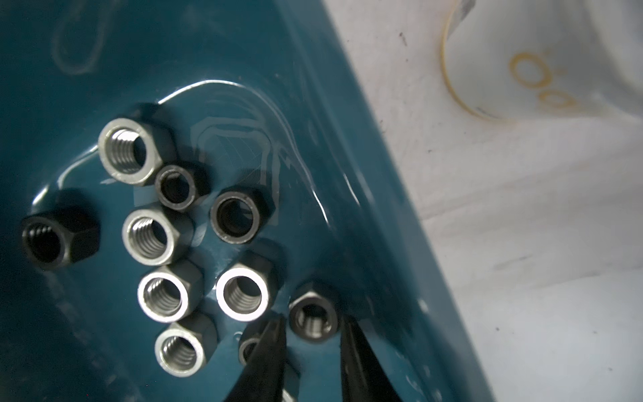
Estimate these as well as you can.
fingertips—the white jar @ x=522, y=59 distance?
Answer:
roughly 4.0 in
